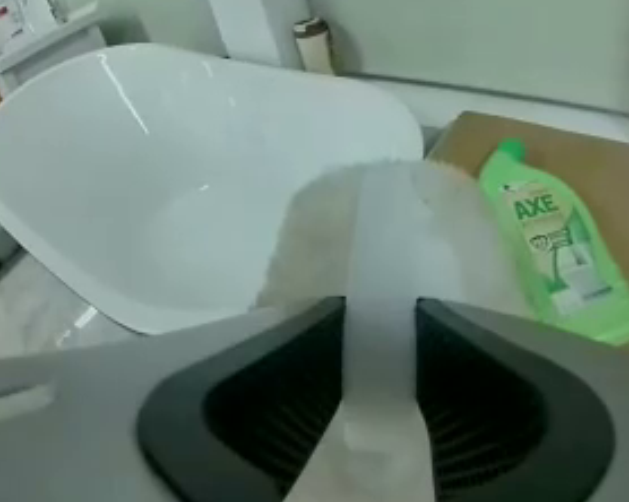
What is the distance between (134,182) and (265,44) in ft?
2.189

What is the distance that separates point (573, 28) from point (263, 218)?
891mm

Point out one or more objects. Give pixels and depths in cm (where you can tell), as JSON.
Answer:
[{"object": "tub", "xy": [164, 148], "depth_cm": 109.3}, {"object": "flat pale handle", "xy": [372, 249]}]

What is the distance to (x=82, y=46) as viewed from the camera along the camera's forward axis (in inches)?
45.28

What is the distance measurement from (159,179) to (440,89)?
0.942 metres

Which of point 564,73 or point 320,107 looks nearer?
point 564,73

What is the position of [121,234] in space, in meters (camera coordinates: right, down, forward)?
(-0.617, -0.026, 1.078)

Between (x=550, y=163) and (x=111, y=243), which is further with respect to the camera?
(x=111, y=243)

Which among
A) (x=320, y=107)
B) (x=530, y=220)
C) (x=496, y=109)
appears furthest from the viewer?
(x=320, y=107)

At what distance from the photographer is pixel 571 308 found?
0.208 meters

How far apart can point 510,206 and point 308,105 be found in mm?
566

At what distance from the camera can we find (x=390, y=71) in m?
0.735

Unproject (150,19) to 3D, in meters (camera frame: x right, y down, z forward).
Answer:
(-0.730, -0.888, 1.162)

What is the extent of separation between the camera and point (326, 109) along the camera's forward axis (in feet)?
2.249

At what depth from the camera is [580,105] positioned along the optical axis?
0.507 meters

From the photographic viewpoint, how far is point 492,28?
0.504m

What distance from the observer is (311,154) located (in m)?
0.801

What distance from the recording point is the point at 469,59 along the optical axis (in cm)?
58.9
